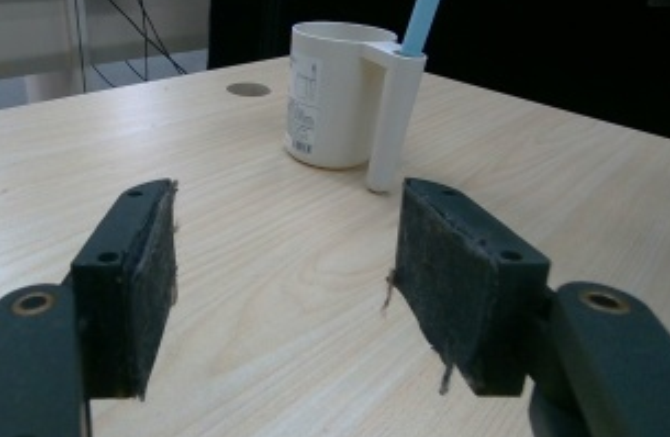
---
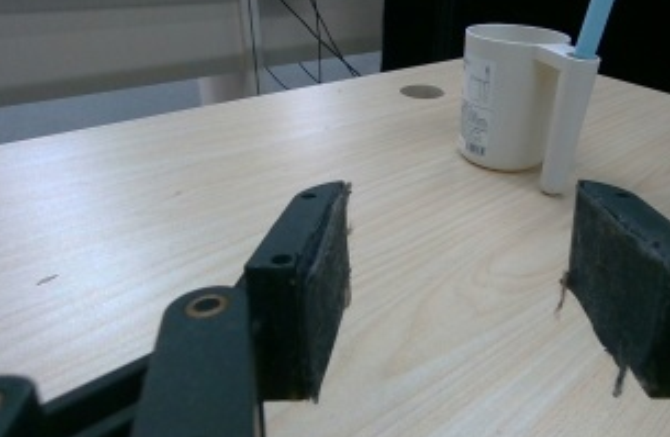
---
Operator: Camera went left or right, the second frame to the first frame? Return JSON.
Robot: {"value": "right"}
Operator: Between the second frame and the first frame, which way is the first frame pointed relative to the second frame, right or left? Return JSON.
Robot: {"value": "right"}
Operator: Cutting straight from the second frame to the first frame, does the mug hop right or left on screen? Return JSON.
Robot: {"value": "left"}
